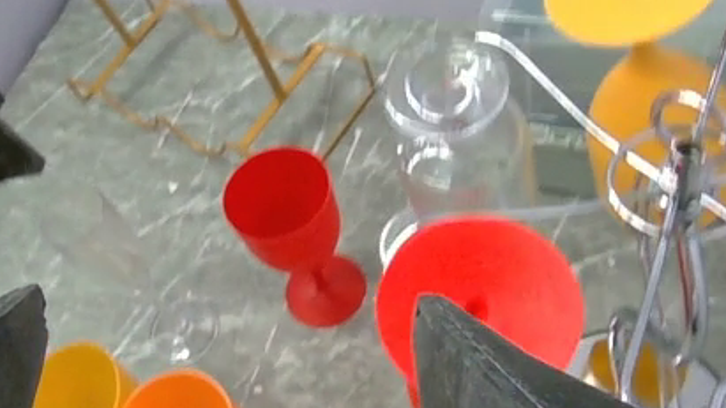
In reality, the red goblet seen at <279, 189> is 71 mm wide.
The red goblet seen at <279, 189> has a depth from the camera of 615 mm.
